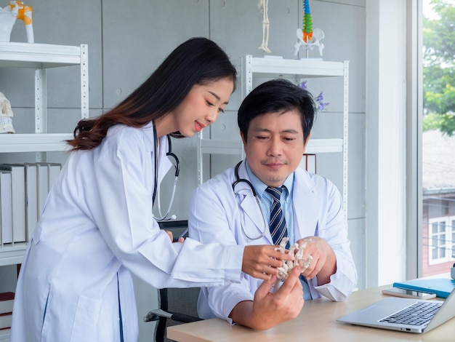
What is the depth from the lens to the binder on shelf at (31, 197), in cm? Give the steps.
Edge pixels: (27, 163), (29, 240)
Physical size parallel to the image plane ≈ 29.7 cm
Size in the image = √((29 − 27)² + (240 − 163)²) = 77 px
Focal length ≈ 620 px
Distance from the camera = focal length × physical size / size in the image = 620 × 29.7 / 77 = 239.1 cm
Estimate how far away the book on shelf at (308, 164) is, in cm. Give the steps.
Edge pixels: (313, 153), (313, 173)
Physical size parallel to the image plane ≈ 10.2 cm
Size in the image = 173 − 153 = 20 px
Distance from the camera = focal length × physical size / size in the image = 620 × 10.2 / 20 = 316.2 cm
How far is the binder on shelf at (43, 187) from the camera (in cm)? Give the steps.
Edge pixels: (37, 163), (38, 219)
Physical size parallel to the image plane ≈ 22.1 cm
Size in the image = √((38 − 37)² + (219 − 163)²) = 56 px
Distance from the camera = focal length × physical size / size in the image = 620 × 22.1 / 56 = 244.7 cm
